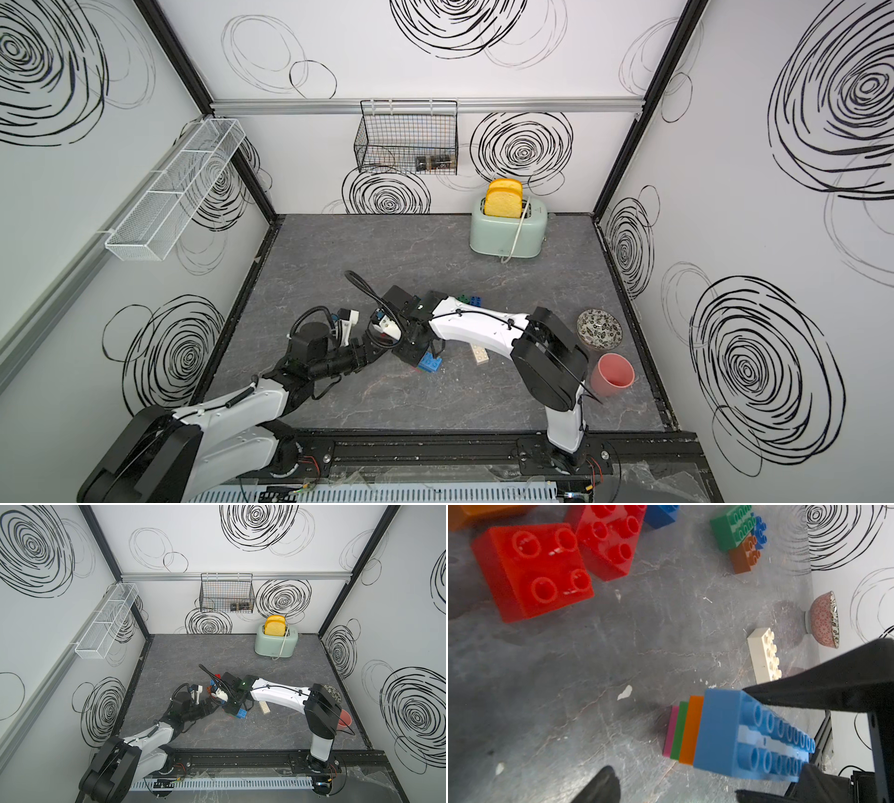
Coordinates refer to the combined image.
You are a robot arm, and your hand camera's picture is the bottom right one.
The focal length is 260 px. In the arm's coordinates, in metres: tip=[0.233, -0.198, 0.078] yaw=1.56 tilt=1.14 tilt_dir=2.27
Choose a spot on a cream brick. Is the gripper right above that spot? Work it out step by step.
Cream brick: at (766, 658)
Going straight down, the gripper lands at: (585, 744)
Error right in the picture ~ 0.211 m
Error up in the picture ~ 0.046 m
Picture right, in the arm's axes = (cos(yaw), sin(yaw)) = (cos(1.56), sin(1.56)) = (0.011, 1.000)
Picture up, in the arm's axes = (-sin(yaw), cos(yaw)) = (-1.000, 0.011)
Move = error right * picture right + error up * picture up = 0.211 * (0.011, 1.000) + 0.046 * (-1.000, 0.011) = (-0.044, 0.212) m
Target = tip + move = (0.233, -0.198) + (-0.044, 0.212) = (0.189, 0.014) m
Length of the move = sqrt((-0.044)**2 + 0.212**2) = 0.217 m
Lined up (within 0.02 m)? 0.217 >= 0.02, so no
